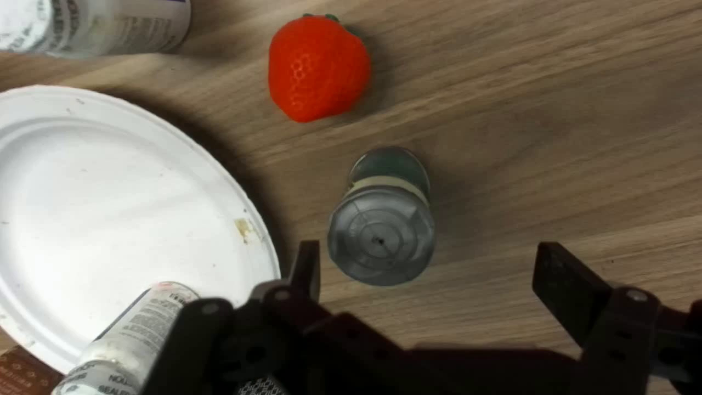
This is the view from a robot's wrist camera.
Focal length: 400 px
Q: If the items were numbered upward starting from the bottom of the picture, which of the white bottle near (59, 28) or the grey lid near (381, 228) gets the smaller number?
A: the grey lid
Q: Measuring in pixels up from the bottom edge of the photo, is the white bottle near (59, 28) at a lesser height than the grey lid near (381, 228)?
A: no
